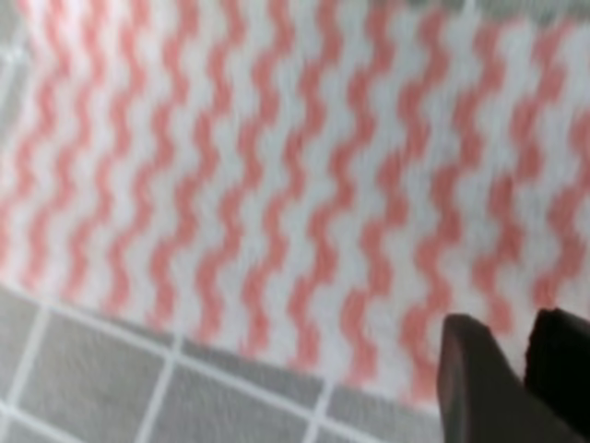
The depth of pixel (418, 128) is 150 mm.
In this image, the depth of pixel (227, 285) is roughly 160 mm.
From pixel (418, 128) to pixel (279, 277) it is 55 mm.
